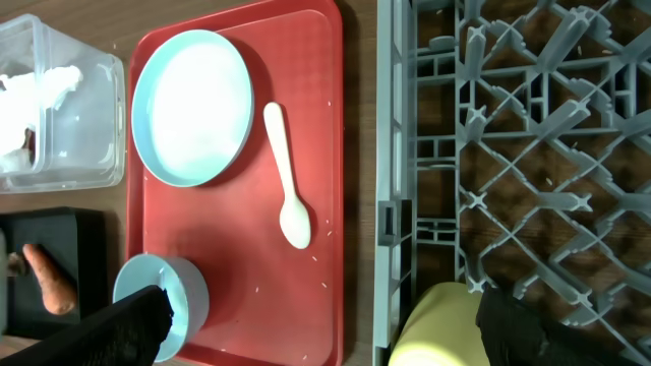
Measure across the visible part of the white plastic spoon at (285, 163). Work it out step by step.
Physical size ≈ 15.4 cm
Endpoints: (277, 104), (298, 248)
Apparent size = √((298 − 277)² + (248 − 104)²) = 146 px
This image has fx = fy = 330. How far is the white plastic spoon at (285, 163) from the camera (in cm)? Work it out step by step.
Depth = focal length × physical size / apparent size = 330 × 15.4 / 146 = 34.8 cm
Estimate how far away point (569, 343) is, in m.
0.063
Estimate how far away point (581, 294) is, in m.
0.181
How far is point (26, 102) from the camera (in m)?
0.501
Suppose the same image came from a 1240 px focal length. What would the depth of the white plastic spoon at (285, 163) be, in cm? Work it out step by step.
Depth = focal length × physical size / apparent size = 1240 × 15.4 / 146 = 130.8 cm
